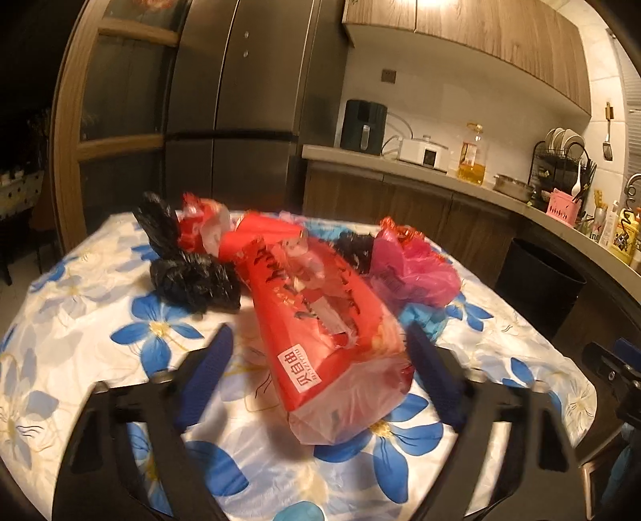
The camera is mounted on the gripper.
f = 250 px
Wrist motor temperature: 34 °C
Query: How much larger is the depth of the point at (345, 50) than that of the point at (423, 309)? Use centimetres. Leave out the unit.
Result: 83.4
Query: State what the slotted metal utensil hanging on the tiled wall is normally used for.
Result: Turning or lifting food while cooking
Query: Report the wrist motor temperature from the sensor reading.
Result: The wrist motor temperature is 34 °C.
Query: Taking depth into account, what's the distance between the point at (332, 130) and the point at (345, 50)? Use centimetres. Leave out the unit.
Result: 54.4
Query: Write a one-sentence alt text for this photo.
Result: A robot gripper reaches toward crumpled plastic bags on a floral-covered table in a kitchen.
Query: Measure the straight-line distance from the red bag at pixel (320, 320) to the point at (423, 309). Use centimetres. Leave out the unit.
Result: 14.6
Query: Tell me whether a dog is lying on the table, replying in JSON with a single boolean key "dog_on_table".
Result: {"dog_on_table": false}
